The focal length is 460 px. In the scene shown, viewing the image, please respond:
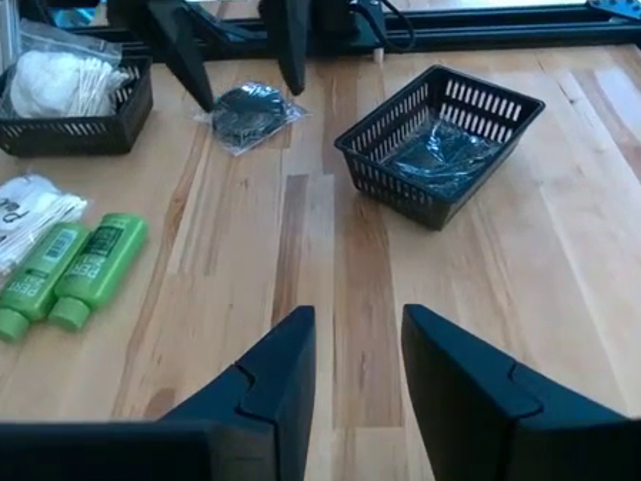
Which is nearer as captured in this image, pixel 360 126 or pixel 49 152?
pixel 360 126

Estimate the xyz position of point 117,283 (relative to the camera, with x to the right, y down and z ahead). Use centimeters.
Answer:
(-15.2, 3.2, 34.6)

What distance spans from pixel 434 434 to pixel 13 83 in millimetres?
513

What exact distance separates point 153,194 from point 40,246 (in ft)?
0.335

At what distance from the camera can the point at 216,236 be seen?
15.11 inches

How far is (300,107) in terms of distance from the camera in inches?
19.69

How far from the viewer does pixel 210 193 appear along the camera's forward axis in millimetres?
418

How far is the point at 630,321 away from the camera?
0.311m

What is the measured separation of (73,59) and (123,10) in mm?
263

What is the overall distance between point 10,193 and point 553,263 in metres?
0.446

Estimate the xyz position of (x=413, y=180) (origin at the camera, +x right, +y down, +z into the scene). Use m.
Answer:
(0.069, -0.044, 0.345)

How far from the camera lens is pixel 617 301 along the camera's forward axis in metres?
0.322

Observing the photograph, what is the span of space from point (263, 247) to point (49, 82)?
27.4 cm

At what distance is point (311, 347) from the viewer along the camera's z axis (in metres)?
0.088

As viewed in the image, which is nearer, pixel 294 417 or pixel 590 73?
pixel 294 417

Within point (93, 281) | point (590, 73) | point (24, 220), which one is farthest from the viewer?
point (590, 73)

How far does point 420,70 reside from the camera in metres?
0.539

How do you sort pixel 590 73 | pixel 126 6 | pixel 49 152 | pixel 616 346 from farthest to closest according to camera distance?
pixel 590 73, pixel 49 152, pixel 616 346, pixel 126 6

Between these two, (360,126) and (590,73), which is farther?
(590,73)

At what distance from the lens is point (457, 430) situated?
0.074m

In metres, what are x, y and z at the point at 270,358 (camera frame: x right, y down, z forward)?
(-0.008, 0.019, 0.076)

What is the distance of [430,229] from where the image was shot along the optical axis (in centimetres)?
37.6

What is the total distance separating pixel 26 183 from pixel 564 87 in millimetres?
543
